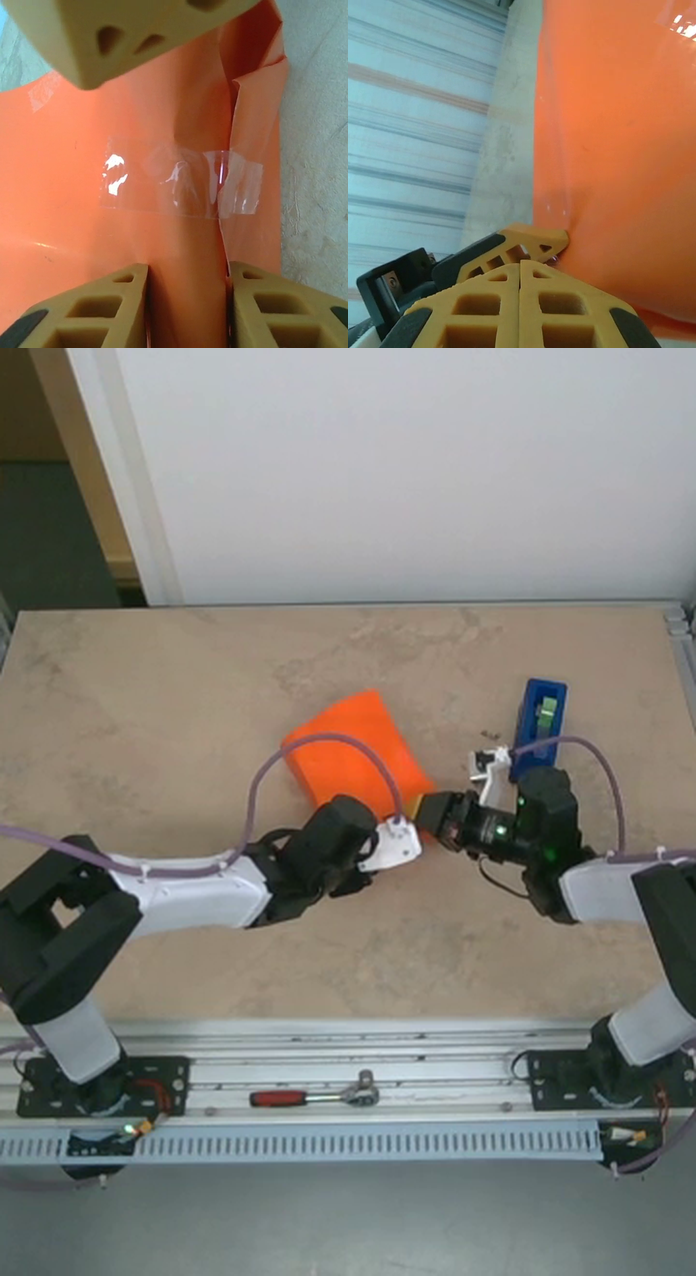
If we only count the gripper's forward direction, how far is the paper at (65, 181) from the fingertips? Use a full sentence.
The remaining forward travel before the fingers are even with the paper at (65, 181) is 0.037 meters.
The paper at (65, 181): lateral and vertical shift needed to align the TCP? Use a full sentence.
Depth aside, aligning with the paper at (65, 181) needs a move of 0.052 meters to the left and 0.016 meters up.
